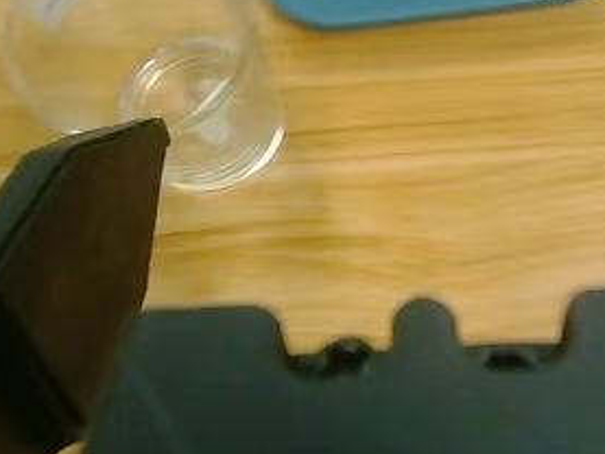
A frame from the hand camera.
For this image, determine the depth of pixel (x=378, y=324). 25.9 centimeters
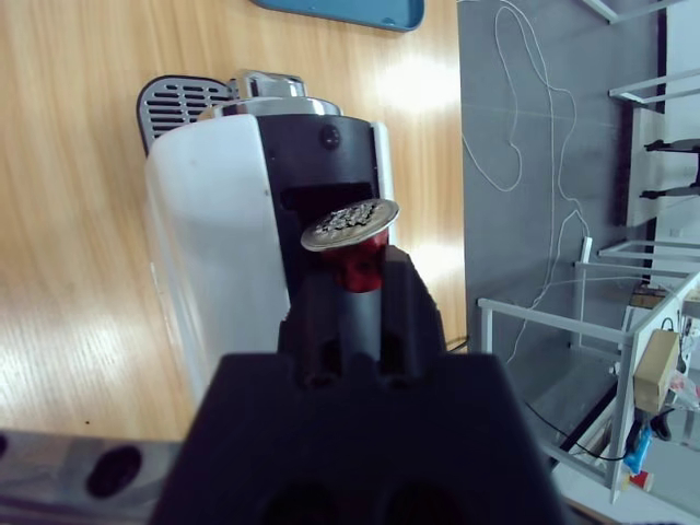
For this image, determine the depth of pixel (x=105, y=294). 25.9 centimeters
